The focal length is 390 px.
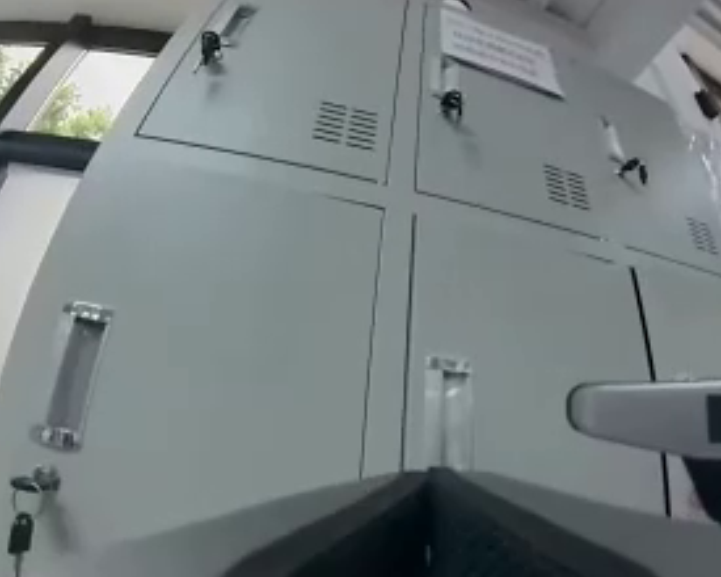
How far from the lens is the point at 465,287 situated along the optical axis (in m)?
0.37

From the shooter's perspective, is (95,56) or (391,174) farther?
(95,56)

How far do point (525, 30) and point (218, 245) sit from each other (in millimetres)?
1659

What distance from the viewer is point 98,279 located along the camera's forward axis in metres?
0.30

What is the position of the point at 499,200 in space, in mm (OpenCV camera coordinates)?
(156, -101, 423)

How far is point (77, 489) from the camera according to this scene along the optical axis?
0.24 meters

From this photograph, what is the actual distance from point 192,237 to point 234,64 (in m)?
0.24

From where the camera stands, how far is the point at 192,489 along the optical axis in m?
0.26

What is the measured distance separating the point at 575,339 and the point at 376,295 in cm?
21.2

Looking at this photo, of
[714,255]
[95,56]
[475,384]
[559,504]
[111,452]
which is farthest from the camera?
[95,56]

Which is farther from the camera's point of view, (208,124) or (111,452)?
(208,124)

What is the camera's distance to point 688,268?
45.5 centimetres

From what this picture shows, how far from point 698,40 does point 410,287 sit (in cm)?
508.0

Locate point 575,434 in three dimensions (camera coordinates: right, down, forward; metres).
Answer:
(0.197, 0.139, 0.323)

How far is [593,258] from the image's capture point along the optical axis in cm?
41.9

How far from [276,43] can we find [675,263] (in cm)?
62.2

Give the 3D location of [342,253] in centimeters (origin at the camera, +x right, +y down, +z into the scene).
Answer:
(-1.7, -3.2, 35.6)

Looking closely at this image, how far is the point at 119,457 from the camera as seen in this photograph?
0.26 meters

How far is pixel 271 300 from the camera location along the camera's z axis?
0.33 m

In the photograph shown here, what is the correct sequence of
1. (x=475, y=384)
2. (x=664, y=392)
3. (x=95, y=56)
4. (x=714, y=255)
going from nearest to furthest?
(x=664, y=392) → (x=475, y=384) → (x=714, y=255) → (x=95, y=56)

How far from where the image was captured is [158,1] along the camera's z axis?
51.66 inches

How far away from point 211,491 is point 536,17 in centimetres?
192.5

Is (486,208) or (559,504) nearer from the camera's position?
(559,504)
